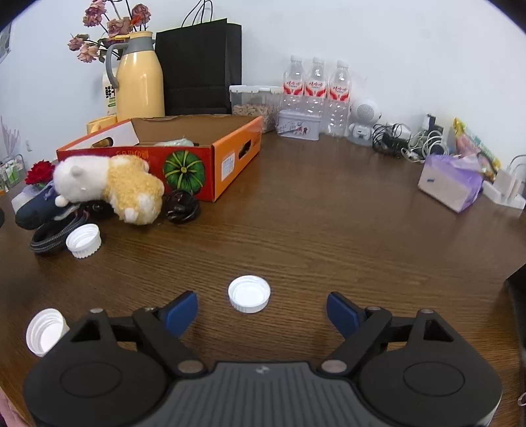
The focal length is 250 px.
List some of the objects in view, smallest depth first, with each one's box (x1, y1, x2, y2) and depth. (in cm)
- white bottle cap: [228, 275, 271, 313], 17.1 cm
- white bottle cap: [66, 224, 102, 258], 19.8 cm
- plush toy: [54, 155, 164, 225], 21.3 cm
- orange cardboard box: [57, 115, 263, 201], 27.8 cm
- purple tissue pack: [418, 155, 483, 213], 30.5 cm
- yellow thermos jug: [105, 31, 165, 121], 46.4 cm
- black paper bag: [155, 19, 242, 115], 52.2 cm
- clear plastic container: [229, 85, 282, 133], 53.3 cm
- small white box: [276, 110, 321, 141], 55.1 cm
- clear plastic bottle: [304, 57, 327, 116], 56.3 cm
- clear plastic bottle: [282, 55, 305, 111], 56.4 cm
- clear plastic bottle: [322, 61, 351, 137], 59.8 cm

